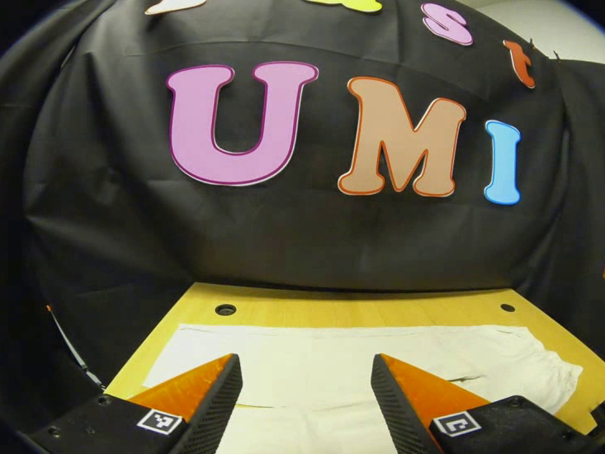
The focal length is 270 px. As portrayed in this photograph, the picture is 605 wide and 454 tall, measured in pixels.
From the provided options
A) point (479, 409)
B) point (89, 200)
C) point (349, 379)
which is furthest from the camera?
point (89, 200)

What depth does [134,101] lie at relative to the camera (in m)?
0.486

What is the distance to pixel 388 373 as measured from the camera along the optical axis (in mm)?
116

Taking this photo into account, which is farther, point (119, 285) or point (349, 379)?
point (119, 285)

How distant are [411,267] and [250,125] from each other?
579 millimetres

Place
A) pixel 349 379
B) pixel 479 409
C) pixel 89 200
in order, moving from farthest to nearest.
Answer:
pixel 89 200, pixel 349 379, pixel 479 409

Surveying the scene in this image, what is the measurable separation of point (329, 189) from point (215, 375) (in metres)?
0.532

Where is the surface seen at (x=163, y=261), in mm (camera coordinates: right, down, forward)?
(-398, 104, 672)

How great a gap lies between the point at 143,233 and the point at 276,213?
1.240 ft

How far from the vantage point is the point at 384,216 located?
24.63 inches

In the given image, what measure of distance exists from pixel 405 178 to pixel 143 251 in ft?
2.368

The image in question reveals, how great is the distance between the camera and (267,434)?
262 mm

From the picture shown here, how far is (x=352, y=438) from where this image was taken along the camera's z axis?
256 mm

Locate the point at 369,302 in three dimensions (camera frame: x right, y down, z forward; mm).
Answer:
(180, 229, 666)

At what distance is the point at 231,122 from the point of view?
1.753ft

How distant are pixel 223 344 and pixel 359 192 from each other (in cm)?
48.0

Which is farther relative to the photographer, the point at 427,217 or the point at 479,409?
the point at 427,217

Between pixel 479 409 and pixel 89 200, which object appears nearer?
pixel 479 409

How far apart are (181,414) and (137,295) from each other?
750 mm

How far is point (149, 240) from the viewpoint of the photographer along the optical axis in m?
0.643

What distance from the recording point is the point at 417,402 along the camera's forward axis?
3.26 inches

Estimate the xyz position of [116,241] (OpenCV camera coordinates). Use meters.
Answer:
(-0.512, 0.035, 0.598)

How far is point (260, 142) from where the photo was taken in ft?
1.807
